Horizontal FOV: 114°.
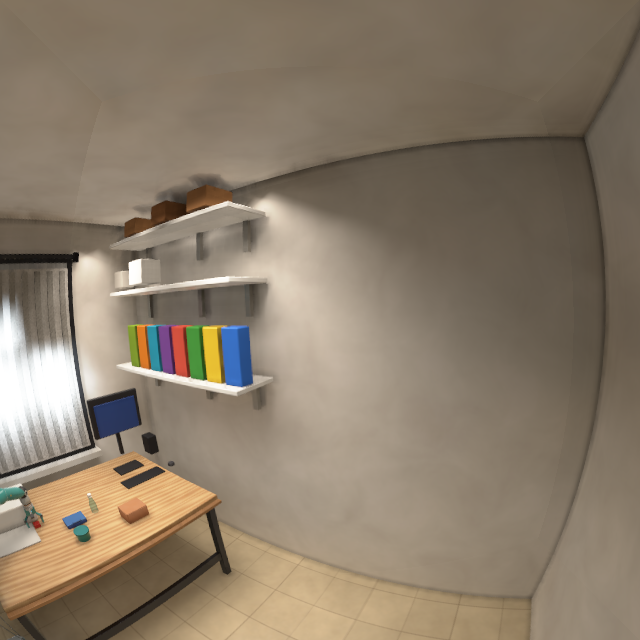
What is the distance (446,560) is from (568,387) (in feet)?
4.161

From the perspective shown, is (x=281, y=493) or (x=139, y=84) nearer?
(x=139, y=84)

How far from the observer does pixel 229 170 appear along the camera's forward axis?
1.646 metres

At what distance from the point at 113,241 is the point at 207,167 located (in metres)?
1.496

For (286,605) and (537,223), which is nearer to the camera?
(537,223)

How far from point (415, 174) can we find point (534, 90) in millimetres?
736

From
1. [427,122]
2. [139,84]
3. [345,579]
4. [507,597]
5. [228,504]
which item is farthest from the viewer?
[228,504]

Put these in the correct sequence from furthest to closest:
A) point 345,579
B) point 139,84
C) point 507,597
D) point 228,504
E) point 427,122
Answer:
point 228,504
point 345,579
point 507,597
point 427,122
point 139,84

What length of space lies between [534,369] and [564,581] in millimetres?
1138

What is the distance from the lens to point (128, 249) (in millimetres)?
2389

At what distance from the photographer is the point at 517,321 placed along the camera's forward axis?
1.280 m

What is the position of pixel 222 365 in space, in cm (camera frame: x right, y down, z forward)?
(-55.8, 26.1, 178.1)

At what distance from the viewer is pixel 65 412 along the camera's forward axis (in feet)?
6.280

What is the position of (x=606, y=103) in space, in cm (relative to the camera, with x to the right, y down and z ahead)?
(108.6, -82.1, 67.3)

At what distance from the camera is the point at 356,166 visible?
1.574m

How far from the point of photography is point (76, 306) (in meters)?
2.121

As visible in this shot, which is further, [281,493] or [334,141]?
[281,493]

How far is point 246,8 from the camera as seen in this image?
1.704 ft

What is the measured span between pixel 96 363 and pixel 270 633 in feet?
7.969

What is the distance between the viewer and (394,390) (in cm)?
159.4

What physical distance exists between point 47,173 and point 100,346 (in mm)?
1615

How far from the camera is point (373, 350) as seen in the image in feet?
5.351

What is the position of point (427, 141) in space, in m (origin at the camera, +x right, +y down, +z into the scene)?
(0.523, -0.868, 1.346)
